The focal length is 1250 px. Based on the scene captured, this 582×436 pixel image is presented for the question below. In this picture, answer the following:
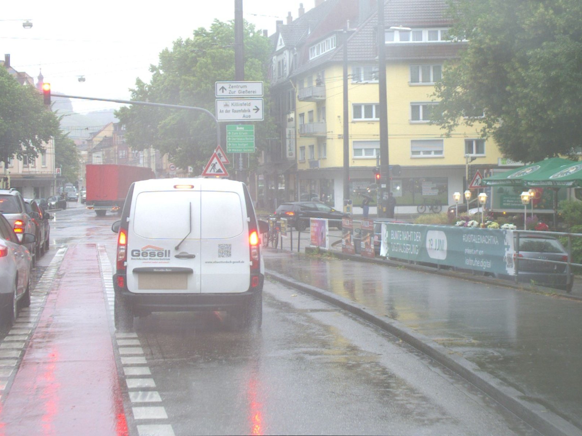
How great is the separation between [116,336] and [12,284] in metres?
1.93

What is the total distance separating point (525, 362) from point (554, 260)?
48.2ft

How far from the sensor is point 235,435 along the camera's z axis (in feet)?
45.2

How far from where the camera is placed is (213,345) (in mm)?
13827

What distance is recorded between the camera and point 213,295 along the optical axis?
45.3 feet

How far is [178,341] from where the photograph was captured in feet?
45.1

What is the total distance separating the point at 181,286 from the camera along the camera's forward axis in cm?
1383

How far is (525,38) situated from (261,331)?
1462 inches

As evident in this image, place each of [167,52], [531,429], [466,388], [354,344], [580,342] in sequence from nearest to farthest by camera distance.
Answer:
[531,429] → [466,388] → [580,342] → [354,344] → [167,52]

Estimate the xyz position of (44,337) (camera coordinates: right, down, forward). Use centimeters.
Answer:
(-274, 133, 1386)

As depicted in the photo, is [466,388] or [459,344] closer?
[466,388]

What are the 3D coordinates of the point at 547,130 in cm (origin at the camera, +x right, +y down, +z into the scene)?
(957, -325, 4659)

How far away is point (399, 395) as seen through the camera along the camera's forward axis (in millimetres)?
9662

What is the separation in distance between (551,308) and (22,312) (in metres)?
6.54

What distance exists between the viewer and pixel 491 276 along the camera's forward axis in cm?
2094

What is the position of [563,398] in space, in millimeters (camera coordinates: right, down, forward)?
(1935, 1274, 8845)

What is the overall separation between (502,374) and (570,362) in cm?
82

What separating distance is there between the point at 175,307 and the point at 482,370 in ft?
14.0

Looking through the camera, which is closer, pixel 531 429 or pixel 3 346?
pixel 531 429

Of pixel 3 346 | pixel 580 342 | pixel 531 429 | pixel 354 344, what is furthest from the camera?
pixel 3 346

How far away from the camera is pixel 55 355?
40.3 feet

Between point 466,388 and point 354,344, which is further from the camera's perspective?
point 354,344

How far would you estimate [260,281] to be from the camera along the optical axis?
45.1 ft
